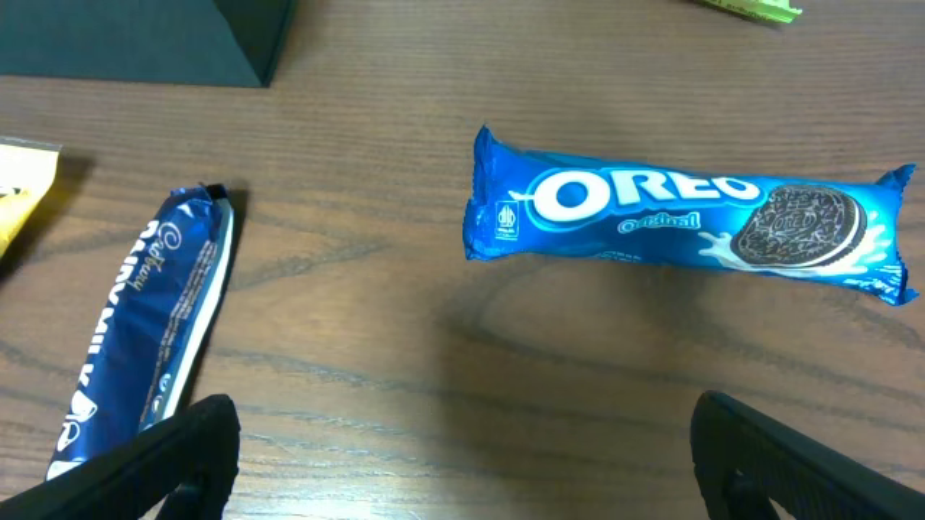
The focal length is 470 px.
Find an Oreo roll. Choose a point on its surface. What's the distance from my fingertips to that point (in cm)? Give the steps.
Where the fingertips would meet: pixel (457, 430), depth ≈ 9.5 cm
Oreo roll: pixel (680, 214), depth ≈ 18.2 cm
Forward = object depth - fingertip depth = 18.2 - 9.5 = 8.7 cm
Right of the fingertips ≈ 8.6 cm
Down from the fingertips ≈ -5.2 cm
Distance = √(forward² + right² + down²) = √(8.7² + 8.6² + (-5.2)²) = 13.3 cm
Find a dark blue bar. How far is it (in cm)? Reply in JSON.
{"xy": [145, 325], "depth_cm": 19.2}
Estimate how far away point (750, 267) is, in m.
0.194
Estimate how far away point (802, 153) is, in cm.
23.8
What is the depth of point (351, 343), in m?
0.208
